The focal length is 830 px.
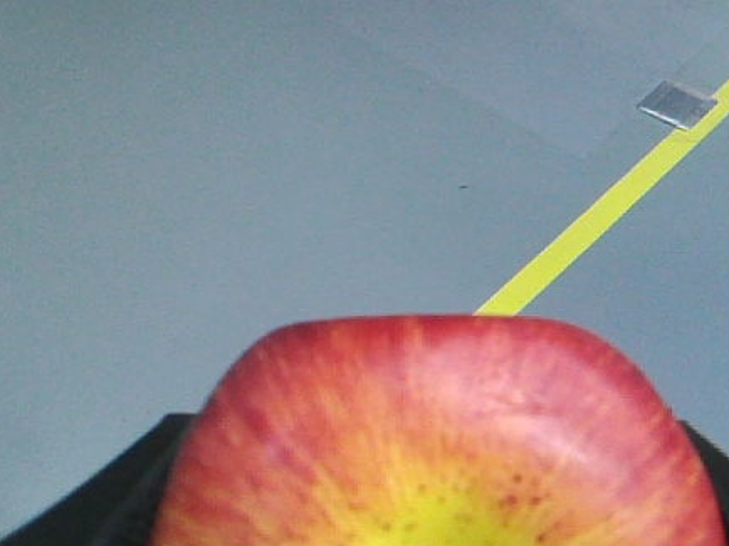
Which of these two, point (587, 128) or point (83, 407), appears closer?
point (83, 407)

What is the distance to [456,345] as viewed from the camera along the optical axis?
0.318 ft

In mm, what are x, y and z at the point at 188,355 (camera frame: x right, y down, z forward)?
(-280, 132, 1366)

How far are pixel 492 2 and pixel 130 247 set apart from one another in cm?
98.4

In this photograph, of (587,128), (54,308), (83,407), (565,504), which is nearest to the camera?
(565,504)

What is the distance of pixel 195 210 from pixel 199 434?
1.510m

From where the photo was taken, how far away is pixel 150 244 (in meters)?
1.529

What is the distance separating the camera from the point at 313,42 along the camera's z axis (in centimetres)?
186.7

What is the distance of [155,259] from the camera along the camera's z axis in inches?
59.21

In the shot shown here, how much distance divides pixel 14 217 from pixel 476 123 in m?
0.888

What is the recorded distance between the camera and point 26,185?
1.661 meters

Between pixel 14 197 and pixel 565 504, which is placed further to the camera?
pixel 14 197

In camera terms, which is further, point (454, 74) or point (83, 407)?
point (454, 74)

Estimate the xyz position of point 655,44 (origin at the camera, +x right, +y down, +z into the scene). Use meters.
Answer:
(0.620, -0.488, 1.737)

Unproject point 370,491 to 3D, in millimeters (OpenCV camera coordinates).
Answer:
(1, 23, 88)

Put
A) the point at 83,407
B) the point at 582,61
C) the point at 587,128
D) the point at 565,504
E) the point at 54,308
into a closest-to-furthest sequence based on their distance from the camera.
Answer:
1. the point at 565,504
2. the point at 83,407
3. the point at 54,308
4. the point at 587,128
5. the point at 582,61

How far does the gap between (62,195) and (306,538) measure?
165.2cm

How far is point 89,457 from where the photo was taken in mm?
1268

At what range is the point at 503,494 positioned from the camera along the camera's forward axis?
0.089m

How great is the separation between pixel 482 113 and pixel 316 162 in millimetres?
348

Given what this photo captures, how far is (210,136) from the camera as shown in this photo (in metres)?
1.697

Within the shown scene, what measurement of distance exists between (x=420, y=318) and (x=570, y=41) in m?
1.803

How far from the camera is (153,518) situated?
0.095 m
